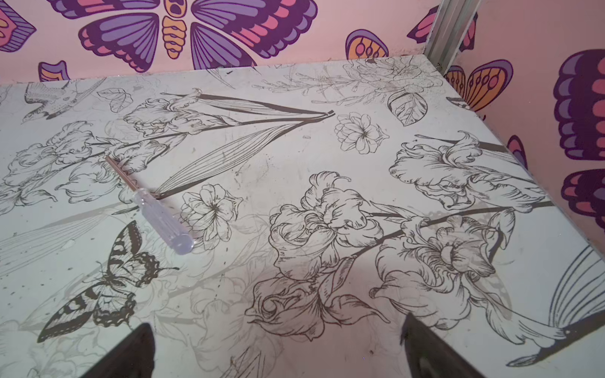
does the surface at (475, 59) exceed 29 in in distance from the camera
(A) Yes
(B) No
(B)
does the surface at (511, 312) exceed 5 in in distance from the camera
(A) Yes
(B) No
(A)
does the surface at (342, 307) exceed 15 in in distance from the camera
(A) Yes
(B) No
(B)
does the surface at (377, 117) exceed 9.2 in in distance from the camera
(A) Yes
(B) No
(A)
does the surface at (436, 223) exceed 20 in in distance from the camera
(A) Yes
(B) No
(B)
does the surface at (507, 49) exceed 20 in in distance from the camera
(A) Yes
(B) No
(B)
